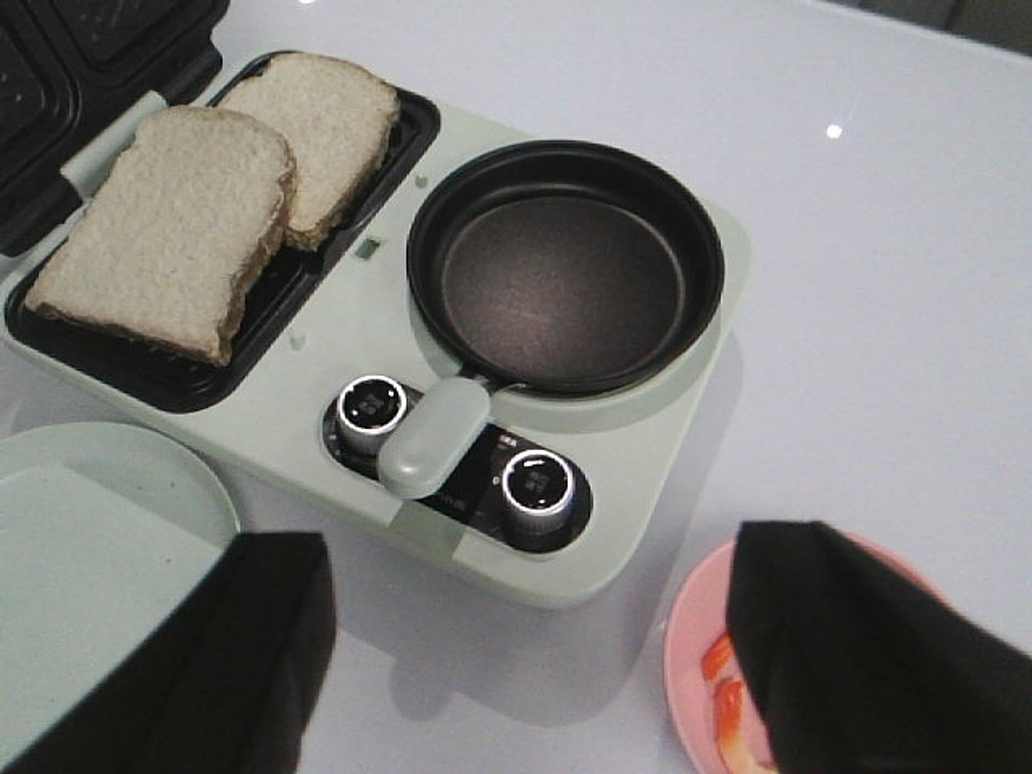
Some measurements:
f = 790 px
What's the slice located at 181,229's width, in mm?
Around 98mm.
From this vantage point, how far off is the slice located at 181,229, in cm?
Around 40.2cm.
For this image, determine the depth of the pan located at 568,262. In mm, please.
Around 435mm.
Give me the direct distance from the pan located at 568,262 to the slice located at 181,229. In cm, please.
Around 20.0cm.
